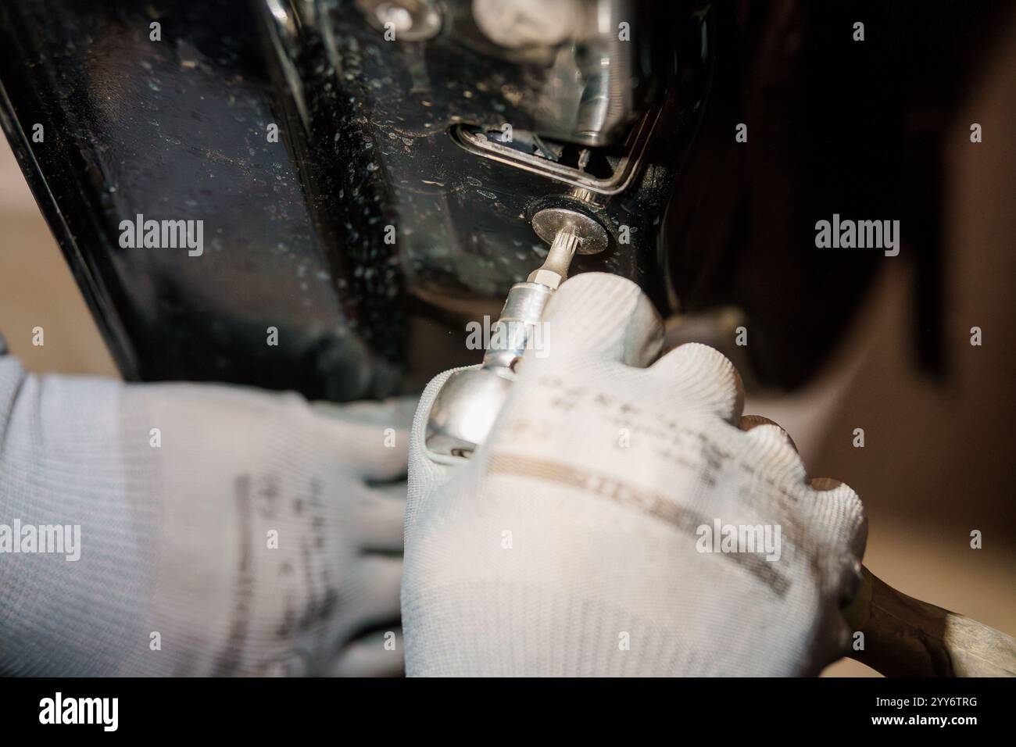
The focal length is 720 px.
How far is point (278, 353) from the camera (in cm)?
26.9
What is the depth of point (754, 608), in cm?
15.2
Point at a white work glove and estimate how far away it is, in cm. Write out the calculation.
Position in the image: (622, 517)
Endpoints: (410, 497), (862, 541)
Size in the image = sqrt((862 - 410)**2 + (541 - 497)**2) = 454 px
Physical size ~ 9.9 cm
Distance from the camera = focal length * physical size / size in the image = 720 * 9.9 / 454 = 15.7 cm
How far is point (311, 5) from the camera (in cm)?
15.2
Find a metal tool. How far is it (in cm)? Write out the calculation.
Position in the image: (509, 337)
Endpoints: (440, 455), (582, 213)
Size in the image = sqrt((582 - 440)**2 + (455 - 213)**2) = 281 px
Physical size ~ 6.8 cm
Distance from the camera = focal length * physical size / size in the image = 720 * 6.8 / 281 = 17.4 cm
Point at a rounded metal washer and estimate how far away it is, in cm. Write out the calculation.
Position in the image: (574, 223)
Endpoints: (534, 216), (609, 241)
Size in the image = sqrt((609 - 534)**2 + (241 - 216)**2) = 79 px
Physical size ~ 2.0 cm
Distance from the camera = focal length * physical size / size in the image = 720 * 2.0 / 79 = 18.2 cm
